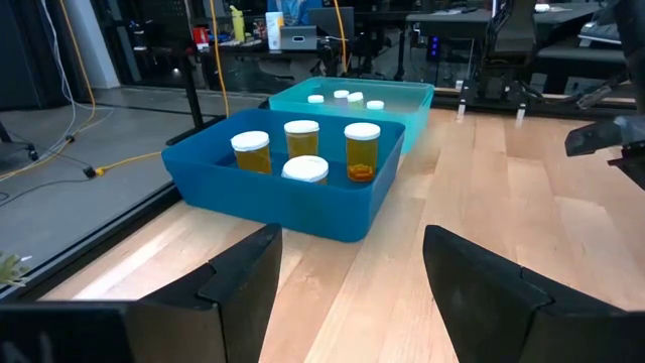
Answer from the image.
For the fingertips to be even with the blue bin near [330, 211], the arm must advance 0.187m.
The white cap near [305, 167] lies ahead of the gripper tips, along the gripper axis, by 0.215m.
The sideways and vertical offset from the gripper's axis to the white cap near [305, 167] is 0.030m to the left and 0.039m down.
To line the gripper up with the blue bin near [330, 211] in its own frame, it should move 0.006m to the left and 0.074m down.
